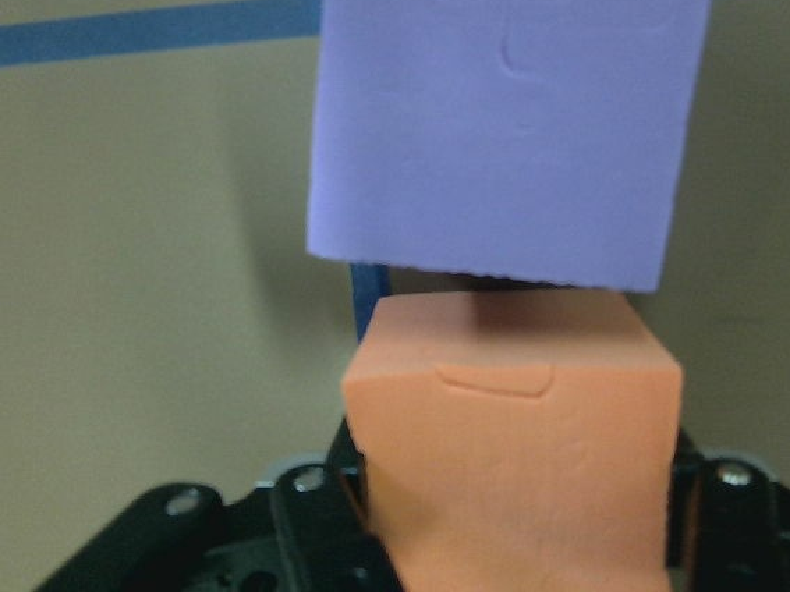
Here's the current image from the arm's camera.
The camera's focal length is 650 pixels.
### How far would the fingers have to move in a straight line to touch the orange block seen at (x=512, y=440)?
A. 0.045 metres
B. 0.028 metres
A

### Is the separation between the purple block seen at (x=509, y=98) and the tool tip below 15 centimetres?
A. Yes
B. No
A

